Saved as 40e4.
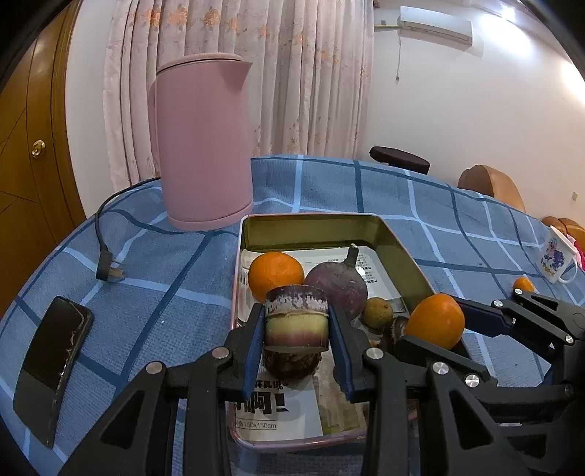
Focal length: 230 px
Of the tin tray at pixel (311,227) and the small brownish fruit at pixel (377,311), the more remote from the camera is the tin tray.
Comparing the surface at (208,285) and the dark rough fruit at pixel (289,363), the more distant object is the surface at (208,285).
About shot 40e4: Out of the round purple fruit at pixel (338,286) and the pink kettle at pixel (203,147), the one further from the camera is the pink kettle.
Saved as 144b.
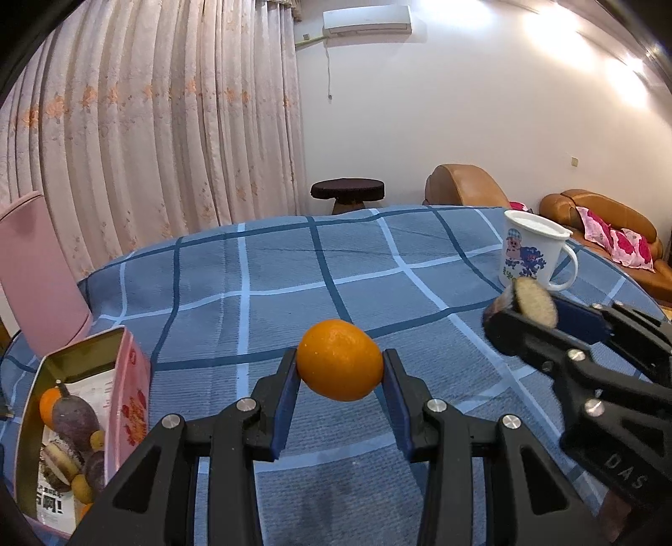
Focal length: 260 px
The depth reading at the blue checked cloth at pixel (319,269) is 340mm.
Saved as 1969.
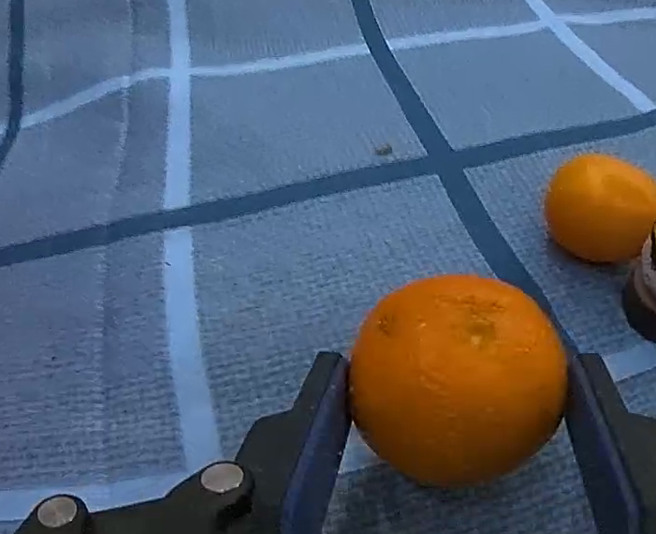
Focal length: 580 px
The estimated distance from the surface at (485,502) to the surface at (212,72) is 235mm.
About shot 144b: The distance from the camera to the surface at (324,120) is 2132mm.
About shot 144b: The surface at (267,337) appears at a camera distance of 241mm.
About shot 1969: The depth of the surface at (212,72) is 278mm.
